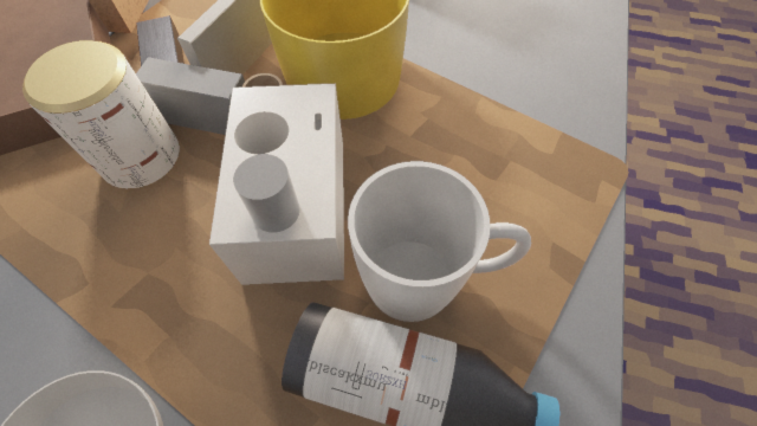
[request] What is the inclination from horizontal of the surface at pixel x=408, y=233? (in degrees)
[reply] 82
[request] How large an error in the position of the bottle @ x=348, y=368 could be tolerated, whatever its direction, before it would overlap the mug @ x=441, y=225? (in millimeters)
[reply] 10
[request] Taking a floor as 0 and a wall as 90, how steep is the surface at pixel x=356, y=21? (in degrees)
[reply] 85
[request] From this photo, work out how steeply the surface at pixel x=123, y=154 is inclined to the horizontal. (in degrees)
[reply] 90
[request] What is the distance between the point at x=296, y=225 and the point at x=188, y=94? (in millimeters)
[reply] 186
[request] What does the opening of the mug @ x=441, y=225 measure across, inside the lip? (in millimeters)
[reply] 80
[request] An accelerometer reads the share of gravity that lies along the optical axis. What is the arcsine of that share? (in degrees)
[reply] 61
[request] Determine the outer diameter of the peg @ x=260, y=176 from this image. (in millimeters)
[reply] 33
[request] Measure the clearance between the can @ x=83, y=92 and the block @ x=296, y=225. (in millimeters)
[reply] 72
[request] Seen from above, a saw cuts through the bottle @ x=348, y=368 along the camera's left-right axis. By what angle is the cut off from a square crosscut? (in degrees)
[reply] 73
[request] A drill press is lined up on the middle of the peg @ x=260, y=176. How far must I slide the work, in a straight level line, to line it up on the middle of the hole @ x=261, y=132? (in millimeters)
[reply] 72
